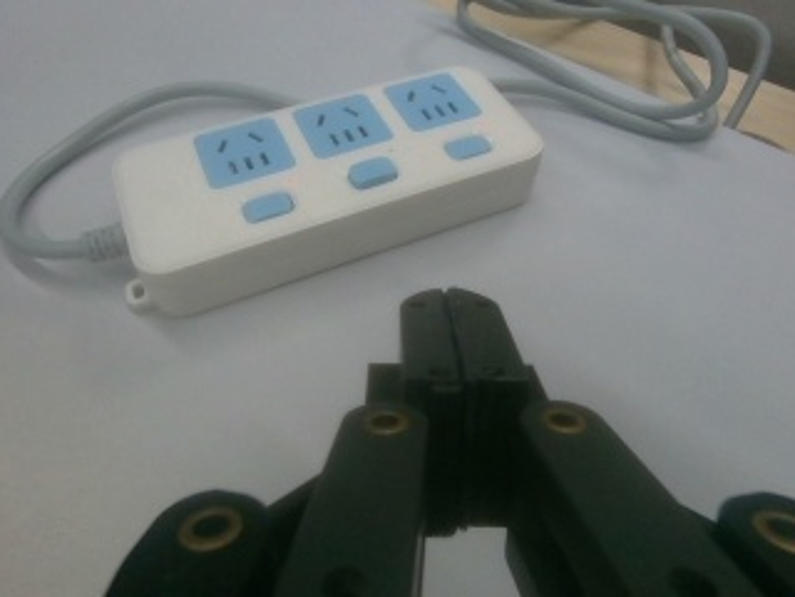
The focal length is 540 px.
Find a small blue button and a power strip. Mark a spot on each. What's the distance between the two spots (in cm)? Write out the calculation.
Small blue button: pixel (373, 172), depth ≈ 21.0 cm
Power strip: pixel (267, 197), depth ≈ 20.3 cm
Difference in the image plane ≈ 4.1 cm
Depth difference = 21.0 - 20.3 = 0.7 cm
Total distance = √(difference in the image plane² + depth difference²) = √(4.1² + 0.7²) = 4.2 cm
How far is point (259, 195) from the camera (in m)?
0.204
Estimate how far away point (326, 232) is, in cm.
20.2
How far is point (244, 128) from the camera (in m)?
0.226
